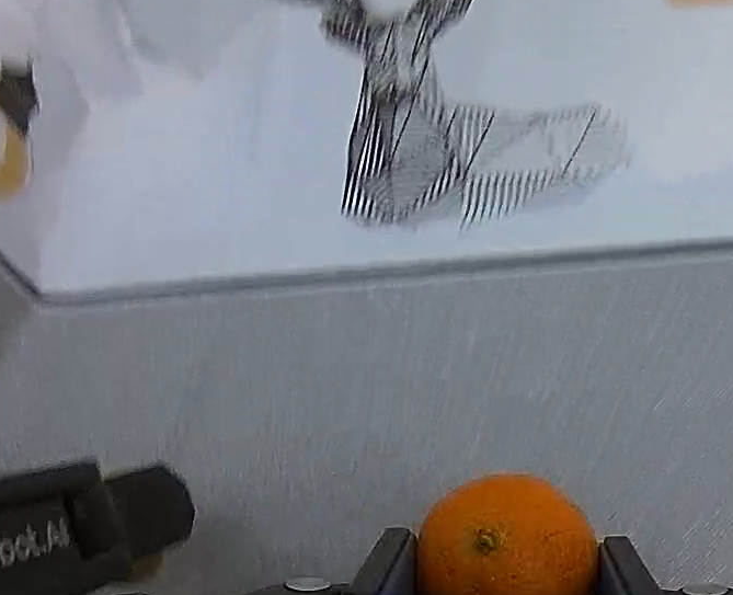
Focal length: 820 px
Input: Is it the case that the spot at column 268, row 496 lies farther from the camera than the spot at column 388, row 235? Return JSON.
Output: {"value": false}
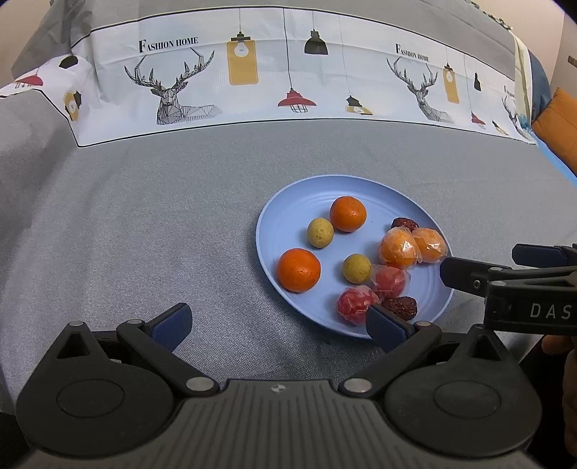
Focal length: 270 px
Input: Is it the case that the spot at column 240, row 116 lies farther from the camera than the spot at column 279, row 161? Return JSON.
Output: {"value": true}
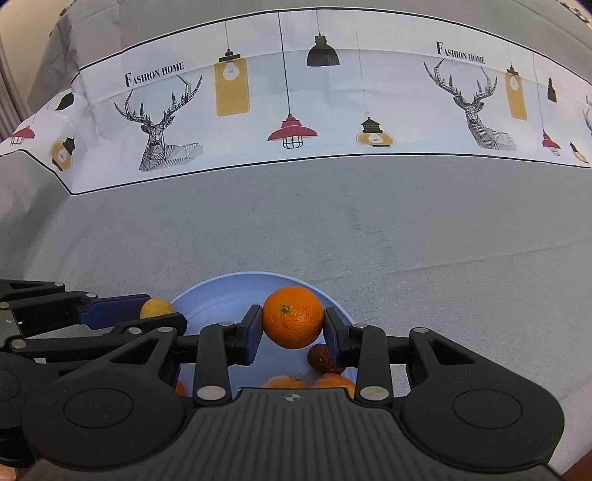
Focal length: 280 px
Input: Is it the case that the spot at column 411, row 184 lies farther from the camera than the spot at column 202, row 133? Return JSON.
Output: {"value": false}
